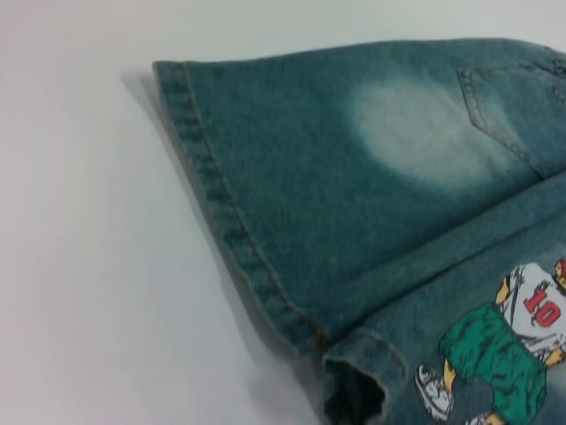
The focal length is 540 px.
From the lens, the hem located at 222,222 is about 255 millimetres away.
Seen from the camera, the hems located at 216,187 lies at a depth of 266 millimetres.
Between the surface at 79,182 and the surface at 474,130, the one closer to the camera is the surface at 79,182.
Straight-line distance, the surface at 168,380 to the surface at 178,201: 84 millimetres.
From the camera's viewpoint, the farther of the surface at 438,342 and the surface at 168,380 is the surface at 438,342.
The vector from the surface at 501,367 to the hem located at 222,222 has a length of 155 millimetres.
The camera is separated from the surface at 178,201 by 253 millimetres.
